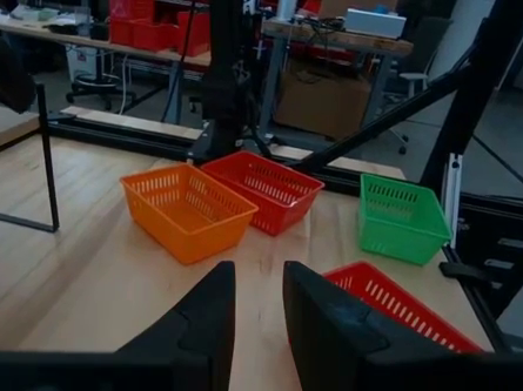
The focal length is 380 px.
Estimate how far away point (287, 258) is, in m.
0.510
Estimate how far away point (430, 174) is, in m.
0.660
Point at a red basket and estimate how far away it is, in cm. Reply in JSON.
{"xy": [357, 277], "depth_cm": 41.7}
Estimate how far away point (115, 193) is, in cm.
59.5
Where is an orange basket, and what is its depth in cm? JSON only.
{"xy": [190, 211], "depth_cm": 57.3}
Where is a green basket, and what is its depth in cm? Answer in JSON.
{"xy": [404, 230], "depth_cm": 51.0}
